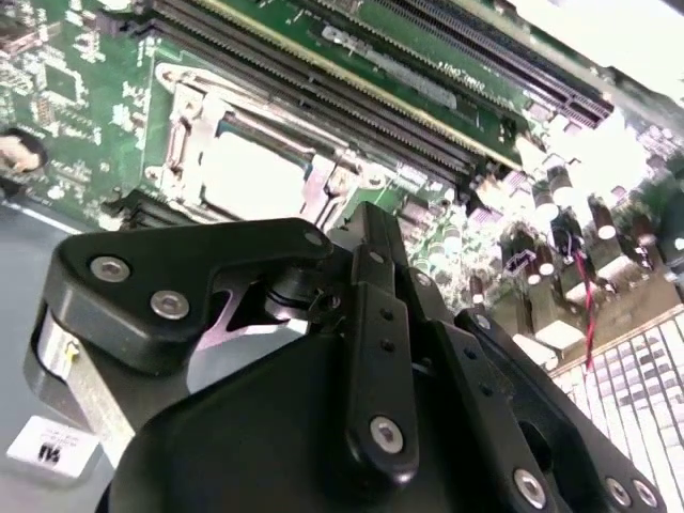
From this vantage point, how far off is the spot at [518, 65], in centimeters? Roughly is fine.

The depth is 13 centimeters.

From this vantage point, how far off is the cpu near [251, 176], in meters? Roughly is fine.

It's about 0.19 meters away.

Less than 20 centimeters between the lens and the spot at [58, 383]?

Yes.

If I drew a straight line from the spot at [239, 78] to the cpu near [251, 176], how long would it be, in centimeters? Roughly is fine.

Straight line: 4 centimeters.

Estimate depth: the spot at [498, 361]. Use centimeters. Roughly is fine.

About 11 centimeters from the camera.

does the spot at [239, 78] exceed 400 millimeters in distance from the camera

No.

